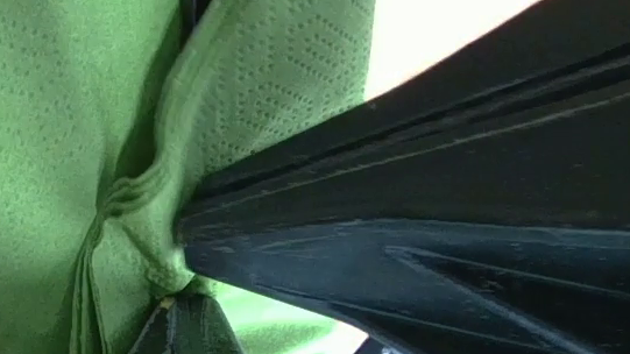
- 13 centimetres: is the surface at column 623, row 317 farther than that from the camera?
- No
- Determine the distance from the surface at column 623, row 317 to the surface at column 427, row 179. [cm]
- 3.1 centimetres
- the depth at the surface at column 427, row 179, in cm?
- 8.9 centimetres
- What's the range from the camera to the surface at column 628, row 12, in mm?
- 84 millimetres
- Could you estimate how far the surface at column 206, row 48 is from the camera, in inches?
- 4.2 inches
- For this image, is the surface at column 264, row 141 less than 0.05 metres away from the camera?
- No
